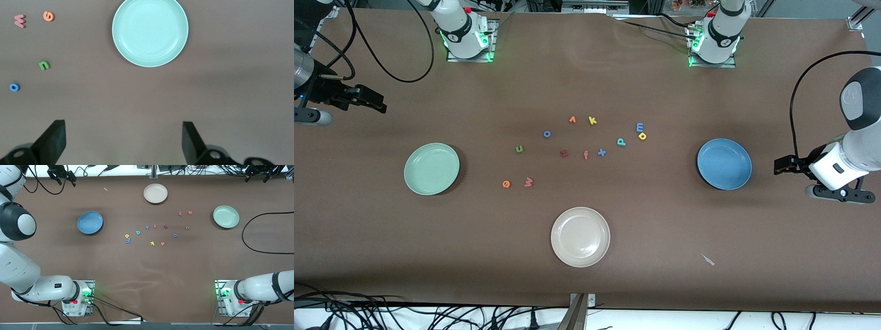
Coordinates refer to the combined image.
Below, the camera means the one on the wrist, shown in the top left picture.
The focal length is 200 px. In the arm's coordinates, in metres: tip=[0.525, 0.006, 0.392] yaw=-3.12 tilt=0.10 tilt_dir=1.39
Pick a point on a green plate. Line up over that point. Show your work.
Green plate: at (149, 28)
Spot straight below the gripper: (135, 45)
Error right in the image ≈ 0.039 m
Error up in the image ≈ 0.045 m
Image right, in the arm's axes = (cos(yaw), sin(yaw)) = (cos(-3.12), sin(-3.12)) = (-1.000, -0.022)
Image up, in the arm's axes = (-sin(yaw), cos(yaw)) = (0.022, -1.000)
Move = error right × image right + error up × image up = 0.039 × (-1.000, -0.022) + 0.045 × (0.022, -1.000) = (-0.038, -0.046) m
New position = tip + move = (0.525, 0.006) + (-0.038, -0.046) = (0.487, -0.040) m
Length of the move = √((-0.038)² + (-0.046)²) = 0.060 m
Lined up before moving (within 0.02 m)? 0.060 ≥ 0.02, so no
